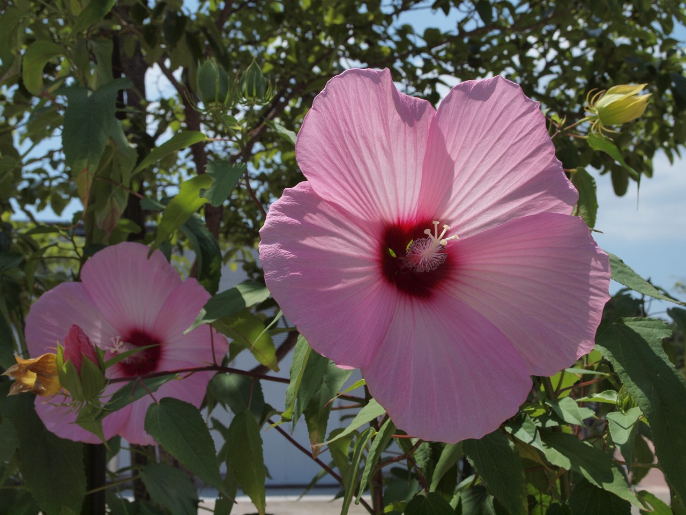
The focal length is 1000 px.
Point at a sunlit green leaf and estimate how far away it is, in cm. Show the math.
Position in the image: (375, 454)
Opposite edges: (355, 502), (390, 419)
Apparent span = √((390 − 355)² + (502 − 419)²) = 90 px
Physical span ≈ 5.1 cm
Depth = focal length × physical span ÷ apparent span = 1000 × 5.1 ÷ 90 = 56.7 cm
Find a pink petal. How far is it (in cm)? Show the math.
Position in the image: (326, 274)
Opposite edges: (285, 191), (367, 361)
Apparent span = √((367 − 285)² + (361 − 191)²) = 189 px
Physical span ≈ 9.9 cm
Depth = focal length × physical span ÷ apparent span = 1000 × 9.9 ÷ 189 = 52.4 cm
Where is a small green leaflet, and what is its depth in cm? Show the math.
Position in the image: (171, 147)
Opposite edges: (132, 172), (201, 132)
Apparent span = √((201 − 132)² + (172 − 132)²) = 80 px
Physical span ≈ 5.4 cm
Depth = focal length × physical span ÷ apparent span = 1000 × 5.4 ÷ 80 = 67.5 cm
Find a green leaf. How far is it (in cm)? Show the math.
Position in the image: (88, 130)
Opposite edges: (83, 206), (102, 86)
Apparent span = √((102 − 83)² + (206 − 86)²) = 121 px
Physical span ≈ 8.7 cm
Depth = focal length × physical span ÷ apparent span = 1000 × 8.7 ÷ 121 = 71.9 cm
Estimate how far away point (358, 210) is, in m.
0.560
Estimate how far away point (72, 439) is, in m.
0.716
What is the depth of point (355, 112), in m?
0.545
